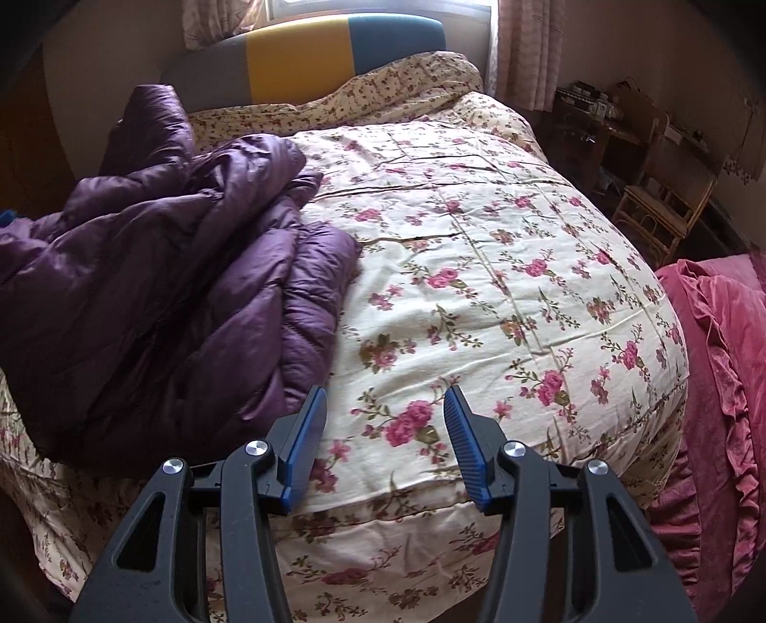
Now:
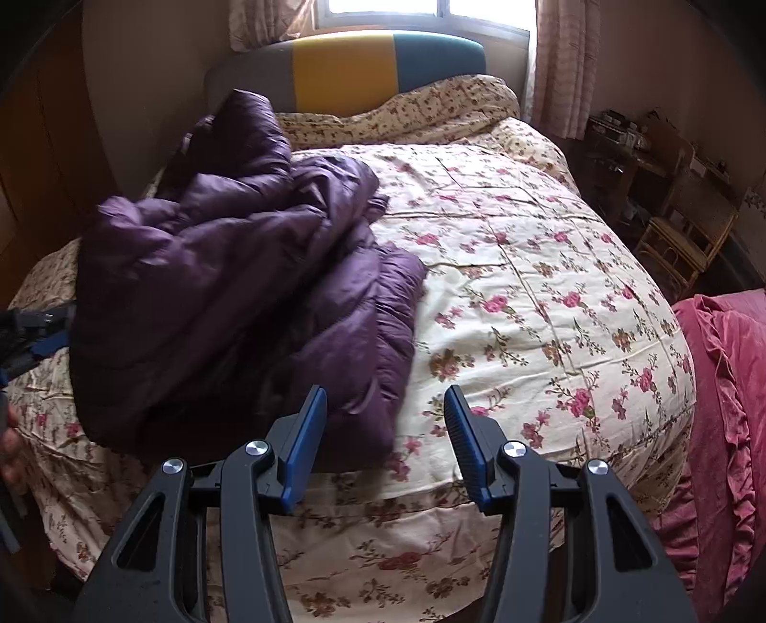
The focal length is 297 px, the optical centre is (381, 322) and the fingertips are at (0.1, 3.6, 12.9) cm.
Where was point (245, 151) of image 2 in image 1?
[145, 145]
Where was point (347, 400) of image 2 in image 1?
[242, 404]
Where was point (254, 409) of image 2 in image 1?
[163, 416]
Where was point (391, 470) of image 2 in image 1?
[315, 480]
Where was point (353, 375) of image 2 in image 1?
[246, 374]
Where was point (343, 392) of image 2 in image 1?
[235, 395]
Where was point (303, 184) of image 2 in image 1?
[209, 168]
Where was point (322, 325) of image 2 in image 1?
[219, 319]
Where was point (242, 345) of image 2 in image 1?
[153, 348]
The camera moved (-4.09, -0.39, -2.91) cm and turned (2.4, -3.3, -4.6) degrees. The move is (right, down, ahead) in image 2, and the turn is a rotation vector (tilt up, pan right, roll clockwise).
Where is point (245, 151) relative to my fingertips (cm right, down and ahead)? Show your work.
Same point in image 1: (145, 145)
Lens distortion: too large to triangulate
Estimated depth ≈ 18.0 cm
Right of the camera ≈ -10.2 cm
Down from the camera ≈ -12.9 cm
From the fingertips = (right, down, depth) − fingertips = (-10.2, -12.9, 18.0) − (0.1, 3.6, 12.9) = (-10.3, -16.5, 5.1) cm
Between the fingers? no
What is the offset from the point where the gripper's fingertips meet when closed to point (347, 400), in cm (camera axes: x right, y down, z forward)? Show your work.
Same point in image 1: (242, 404)
Lens distortion: too large to triangulate
Estimated depth ≈ 15.1 cm
Right of the camera ≈ -1.8 cm
Down from the camera ≈ 4.1 cm
From the fingertips = (right, down, depth) − fingertips = (-1.8, 4.1, 15.1) − (0.1, 3.6, 12.9) = (-1.9, 0.5, 2.2) cm
Between the fingers? no
